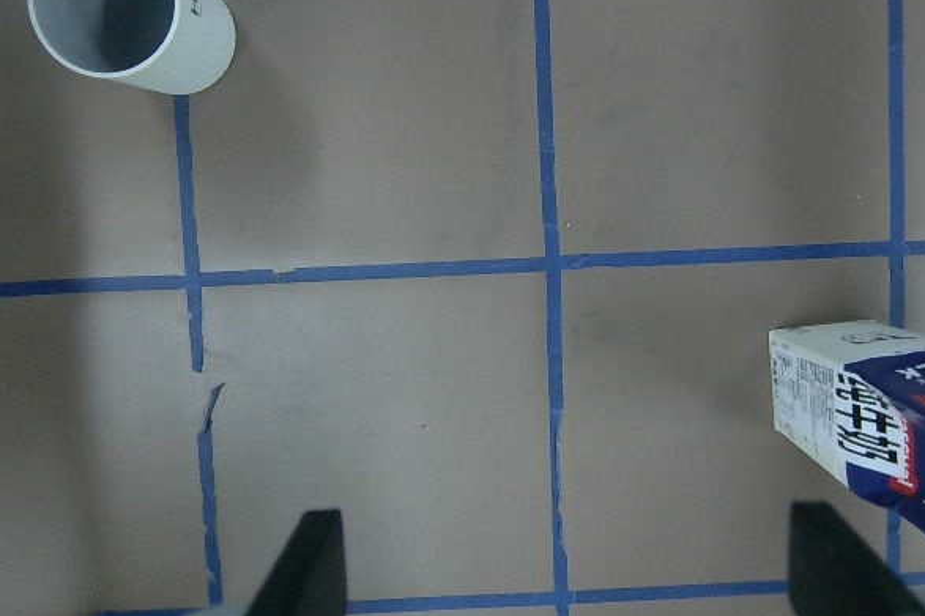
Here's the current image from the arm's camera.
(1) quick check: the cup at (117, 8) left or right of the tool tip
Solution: Left.
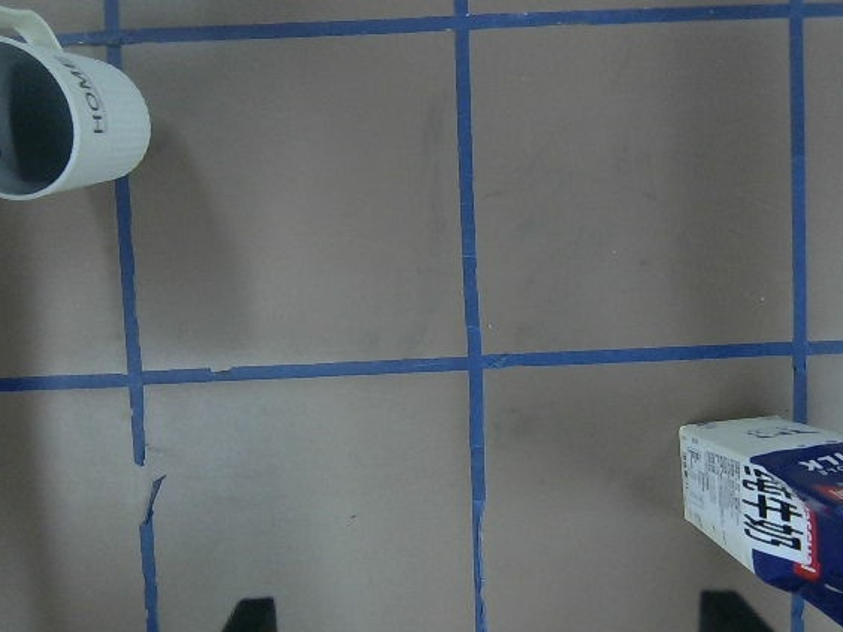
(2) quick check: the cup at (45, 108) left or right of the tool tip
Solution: Left.
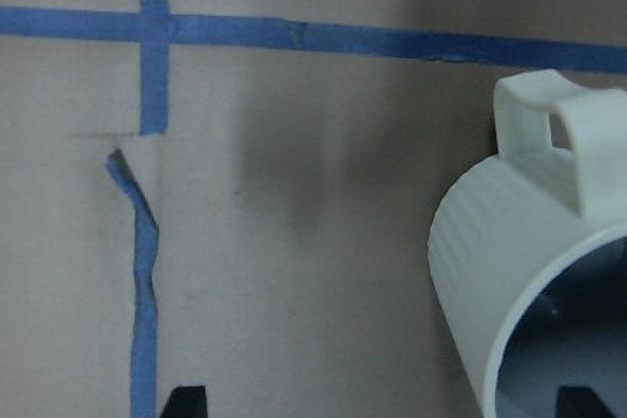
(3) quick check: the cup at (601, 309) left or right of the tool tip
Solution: Right.
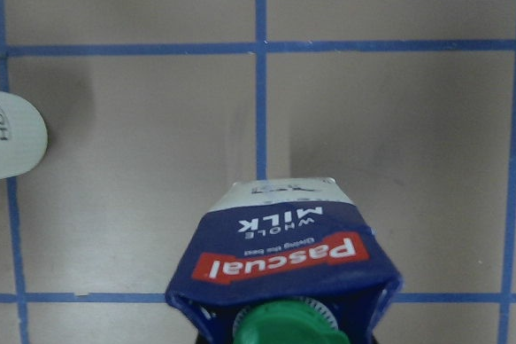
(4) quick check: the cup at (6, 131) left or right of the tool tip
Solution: Left.
